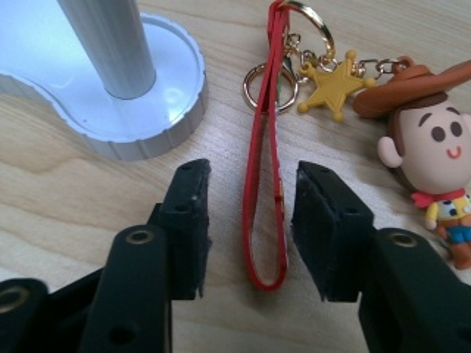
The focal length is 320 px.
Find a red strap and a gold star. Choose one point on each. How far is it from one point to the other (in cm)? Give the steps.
Red strap: pixel (267, 105), depth ≈ 12.6 cm
Gold star: pixel (337, 84), depth ≈ 12.3 cm
Offset in the image plane ≈ 2.8 cm
Depth offset = 12.6 - 12.3 = 0.3 cm
Distance = √(offset in the image plane² + depth offset²) = √(2.8² + 0.3²) = 2.8 cm
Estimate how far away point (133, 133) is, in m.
0.113
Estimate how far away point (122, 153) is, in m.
0.118
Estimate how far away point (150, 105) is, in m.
0.116
